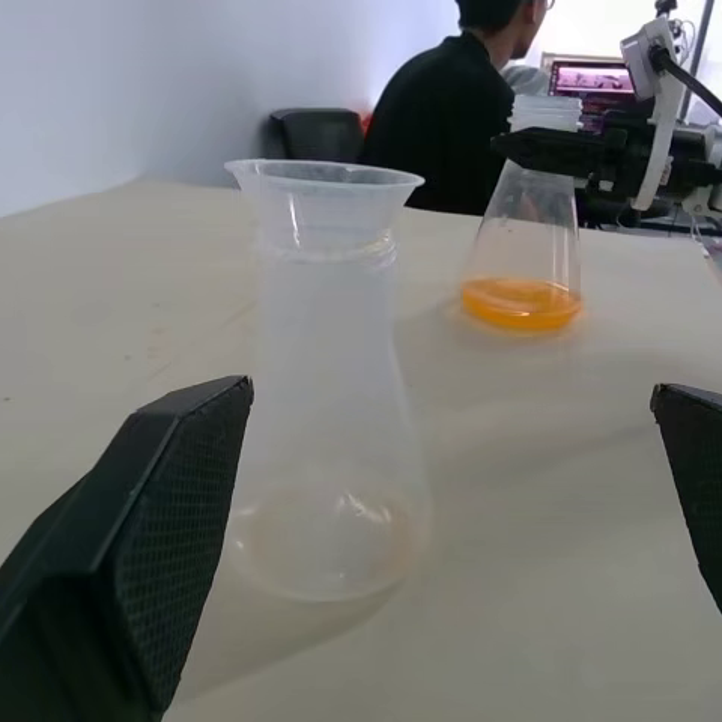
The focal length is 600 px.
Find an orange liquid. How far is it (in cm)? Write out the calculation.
Location: (518, 304)
Endpoints: (464, 304), (581, 304)
Span in the image = 581 - 464 = 117 px
Real span ≈ 8.9 cm
Distance from the camera = focal length * real span / span in the image = 600 * 8.9 / 117 = 45.6 cm
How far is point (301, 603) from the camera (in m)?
0.22
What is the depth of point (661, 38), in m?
0.33
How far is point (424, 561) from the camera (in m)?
0.24
